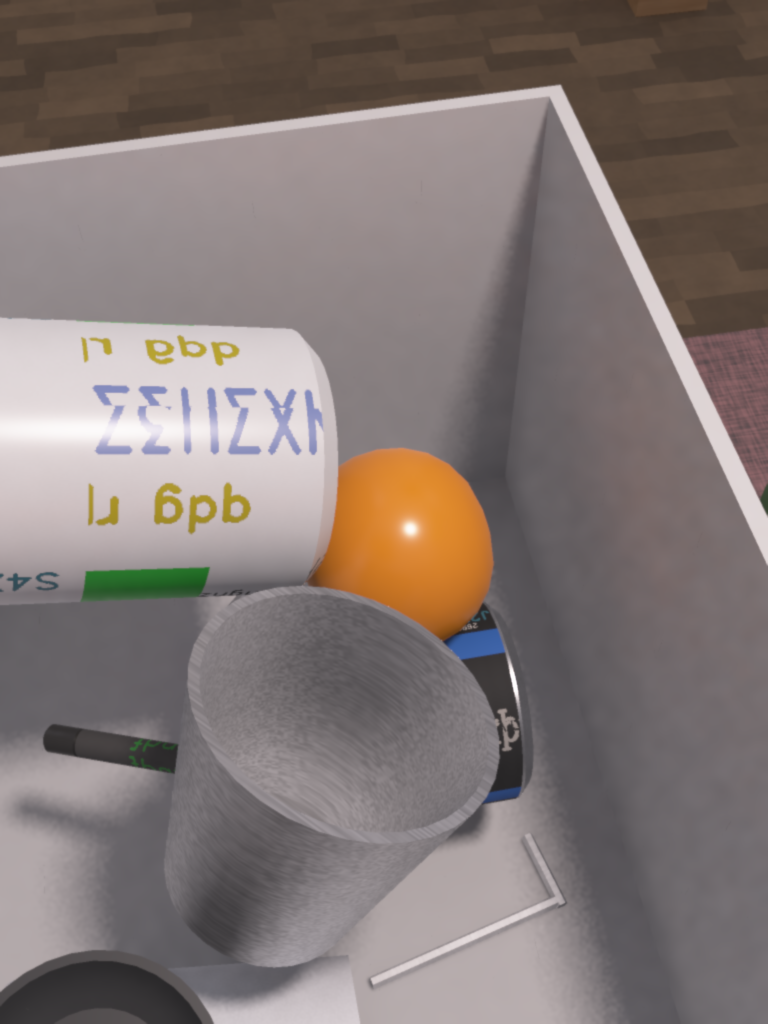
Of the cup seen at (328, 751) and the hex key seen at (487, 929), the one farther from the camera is the hex key.
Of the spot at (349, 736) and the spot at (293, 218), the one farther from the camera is the spot at (293, 218).
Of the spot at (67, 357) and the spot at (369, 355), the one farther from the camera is the spot at (369, 355).
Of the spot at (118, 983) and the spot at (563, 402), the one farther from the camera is the spot at (563, 402).
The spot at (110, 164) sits 389 mm from the camera.
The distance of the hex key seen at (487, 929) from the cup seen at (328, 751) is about 136 mm.
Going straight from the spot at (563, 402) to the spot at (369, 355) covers 90 mm.
